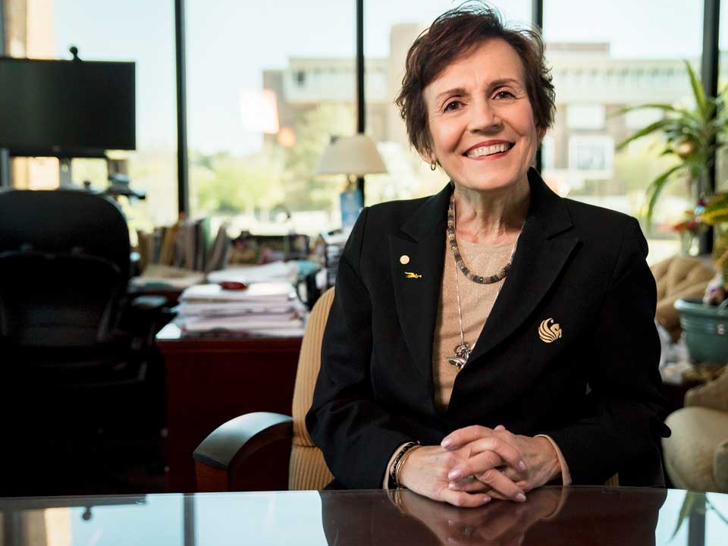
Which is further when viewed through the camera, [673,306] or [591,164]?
[591,164]

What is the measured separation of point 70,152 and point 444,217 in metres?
3.20

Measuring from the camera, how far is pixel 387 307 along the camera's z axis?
5.11 ft

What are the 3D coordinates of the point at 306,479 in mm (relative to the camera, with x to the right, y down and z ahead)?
(-128, 463, 1855)

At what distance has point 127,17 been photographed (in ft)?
19.6

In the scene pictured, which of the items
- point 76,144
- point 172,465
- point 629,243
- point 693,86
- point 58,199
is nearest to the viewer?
point 629,243

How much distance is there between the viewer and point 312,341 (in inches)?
74.0

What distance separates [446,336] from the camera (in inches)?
61.6

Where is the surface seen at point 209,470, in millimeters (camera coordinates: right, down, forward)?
(-285, 365, 1531)

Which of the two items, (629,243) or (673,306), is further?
(673,306)

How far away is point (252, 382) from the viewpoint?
7.99ft

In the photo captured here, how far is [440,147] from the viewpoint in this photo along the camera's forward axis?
5.11ft

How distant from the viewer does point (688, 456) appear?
8.05 feet

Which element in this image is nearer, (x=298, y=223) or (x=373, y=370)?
(x=373, y=370)

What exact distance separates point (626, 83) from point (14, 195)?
4.81 meters

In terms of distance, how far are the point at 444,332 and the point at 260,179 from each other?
4824 millimetres

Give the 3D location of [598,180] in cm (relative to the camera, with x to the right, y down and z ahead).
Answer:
(185, -73, 653)

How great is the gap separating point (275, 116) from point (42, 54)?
5.70ft

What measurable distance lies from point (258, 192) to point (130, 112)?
6.52 feet

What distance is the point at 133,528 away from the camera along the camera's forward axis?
1.04 m

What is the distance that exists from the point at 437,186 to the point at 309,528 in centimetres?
544

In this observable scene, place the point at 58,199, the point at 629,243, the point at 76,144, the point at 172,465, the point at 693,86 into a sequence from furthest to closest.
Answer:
1. the point at 693,86
2. the point at 76,144
3. the point at 58,199
4. the point at 172,465
5. the point at 629,243

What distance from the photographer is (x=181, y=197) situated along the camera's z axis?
6.12 meters
